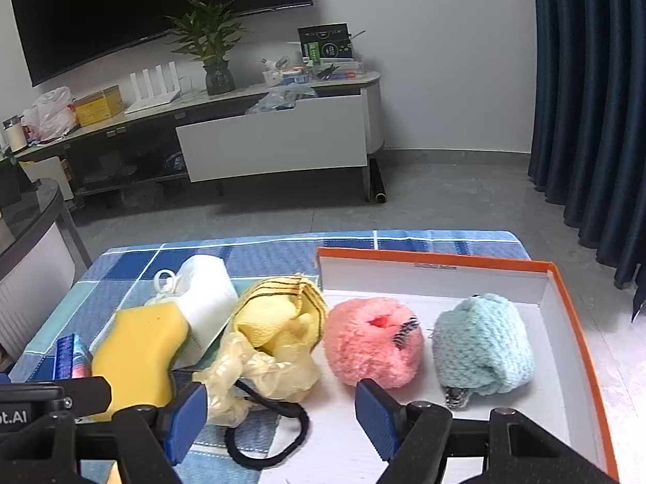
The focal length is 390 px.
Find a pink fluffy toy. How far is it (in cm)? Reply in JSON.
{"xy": [373, 341], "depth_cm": 24.6}
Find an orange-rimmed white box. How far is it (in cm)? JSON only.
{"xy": [574, 329], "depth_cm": 23.5}
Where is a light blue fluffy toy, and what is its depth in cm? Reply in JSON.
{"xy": [484, 346], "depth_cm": 22.3}
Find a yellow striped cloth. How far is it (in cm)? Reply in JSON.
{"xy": [280, 314], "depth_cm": 30.8}
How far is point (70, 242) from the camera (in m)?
1.01
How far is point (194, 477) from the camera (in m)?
0.25
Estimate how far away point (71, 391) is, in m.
0.15
